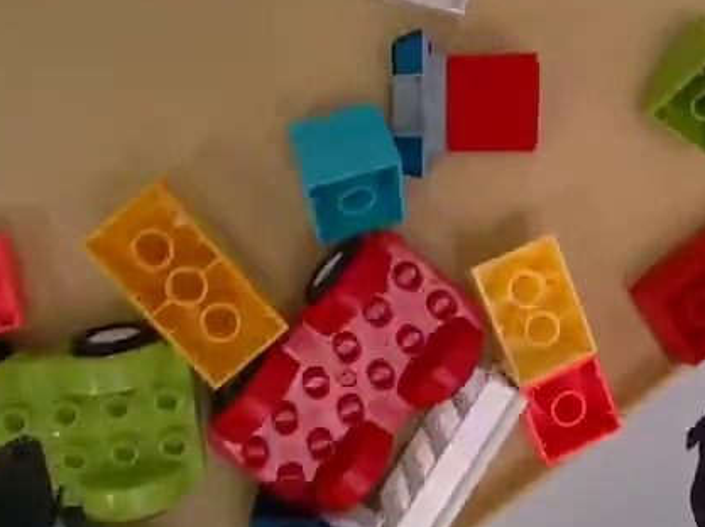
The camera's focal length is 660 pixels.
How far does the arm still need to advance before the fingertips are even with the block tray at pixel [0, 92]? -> 5.9 in
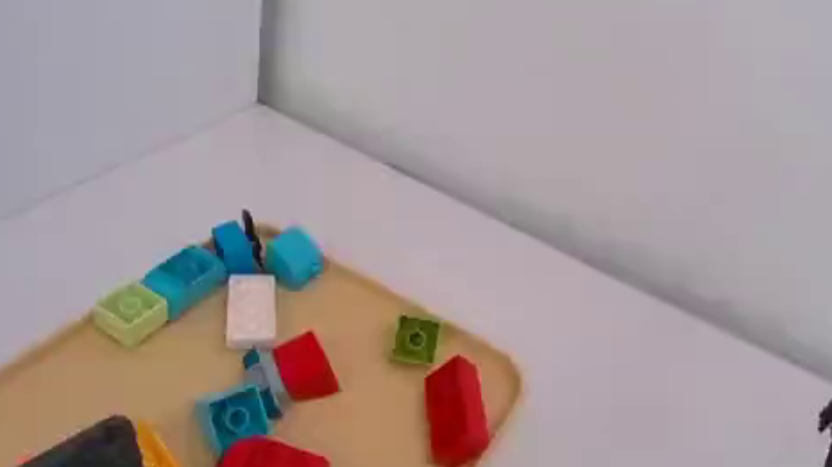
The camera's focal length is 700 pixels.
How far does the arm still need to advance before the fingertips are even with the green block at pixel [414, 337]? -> 13.1 in
